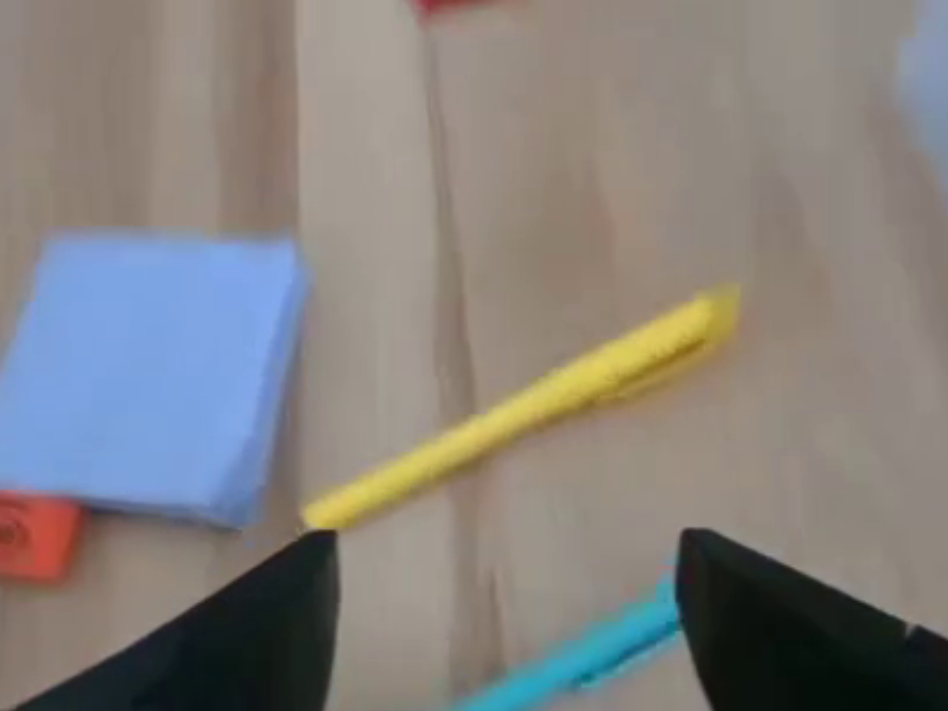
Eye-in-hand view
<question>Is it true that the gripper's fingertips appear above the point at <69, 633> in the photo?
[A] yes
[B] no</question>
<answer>[A] yes</answer>
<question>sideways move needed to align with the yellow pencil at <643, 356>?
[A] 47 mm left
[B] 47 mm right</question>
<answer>[B] 47 mm right</answer>
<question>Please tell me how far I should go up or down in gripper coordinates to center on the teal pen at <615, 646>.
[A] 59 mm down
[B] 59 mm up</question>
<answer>[A] 59 mm down</answer>
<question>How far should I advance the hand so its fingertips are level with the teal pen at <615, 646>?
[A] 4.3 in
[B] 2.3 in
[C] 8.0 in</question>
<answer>[B] 2.3 in</answer>
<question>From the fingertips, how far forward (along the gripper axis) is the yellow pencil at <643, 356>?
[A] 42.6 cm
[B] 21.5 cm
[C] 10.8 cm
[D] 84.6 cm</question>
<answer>[C] 10.8 cm</answer>
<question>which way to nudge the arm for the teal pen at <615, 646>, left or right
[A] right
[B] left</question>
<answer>[A] right</answer>
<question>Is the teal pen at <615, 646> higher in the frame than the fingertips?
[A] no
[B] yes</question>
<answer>[A] no</answer>
